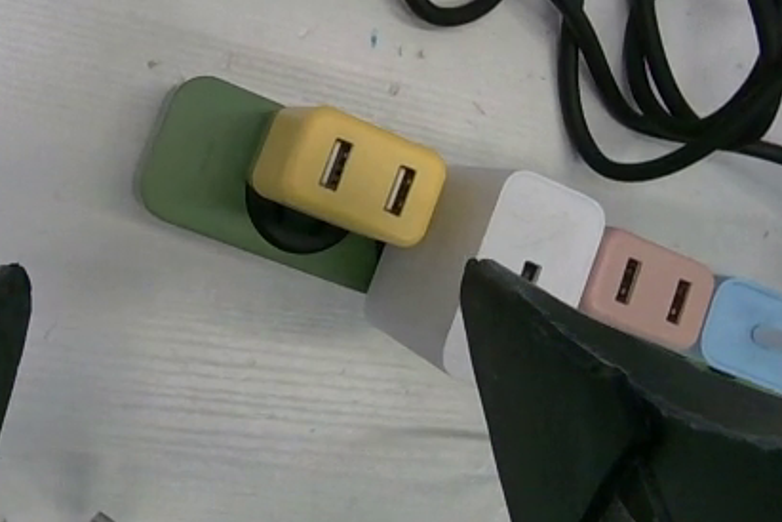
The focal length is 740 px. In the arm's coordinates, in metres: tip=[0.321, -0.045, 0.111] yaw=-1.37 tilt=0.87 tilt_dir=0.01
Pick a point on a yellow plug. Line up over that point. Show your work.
Yellow plug: at (328, 164)
Spot straight below the gripper: (201, 233)
Error right in the picture ≈ 0.025 m
Error up in the picture ≈ 0.021 m
Picture right, in the arm's axes = (cos(yaw), sin(yaw)) = (cos(-1.37), sin(-1.37)) = (0.199, -0.980)
Picture up, in the arm's axes = (-sin(yaw), cos(yaw)) = (0.980, 0.199)
Move = error right × picture right + error up × picture up = 0.025 × (0.199, -0.980) + 0.021 × (0.980, 0.199) = (0.026, -0.020) m
New position = tip + move = (0.321, -0.045) + (0.026, -0.020) = (0.347, -0.065) m
Length of the move = √(0.026² + (-0.020)²) = 0.033 m
Already lined up (within 0.02 m)? 0.033 ≥ 0.02, so no
